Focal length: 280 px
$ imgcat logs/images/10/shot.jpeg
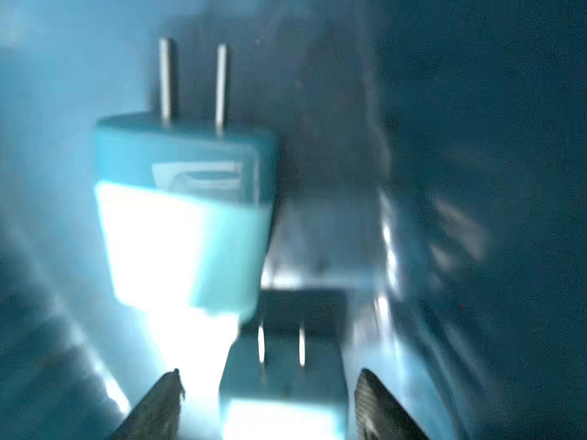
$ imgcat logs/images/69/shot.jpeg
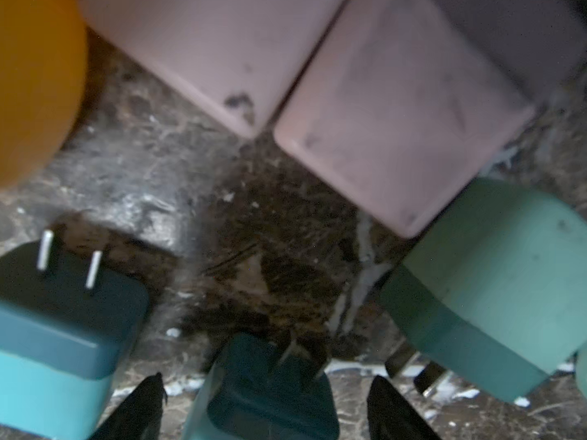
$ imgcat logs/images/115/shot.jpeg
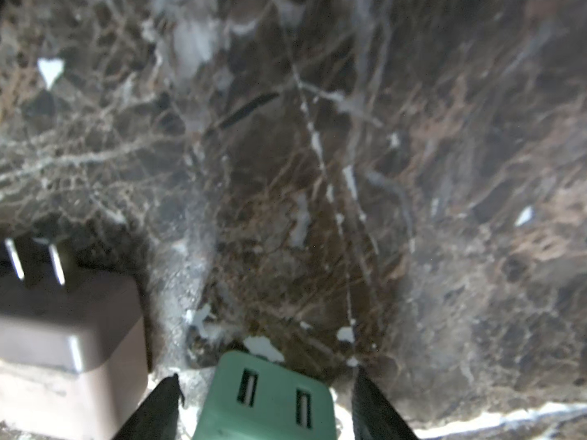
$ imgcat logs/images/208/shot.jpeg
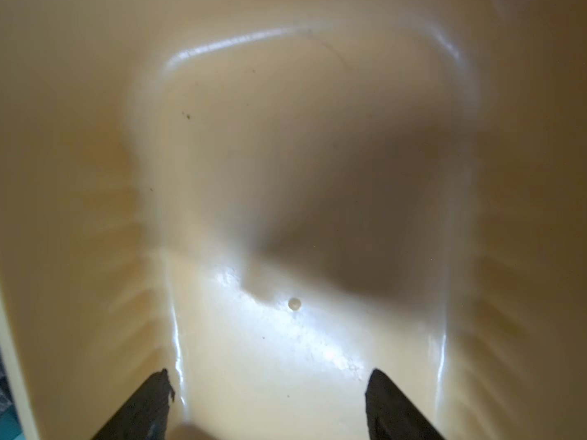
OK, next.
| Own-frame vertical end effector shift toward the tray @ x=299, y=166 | Up. |
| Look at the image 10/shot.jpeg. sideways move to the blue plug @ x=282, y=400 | 0.5 centimeters to the right. |
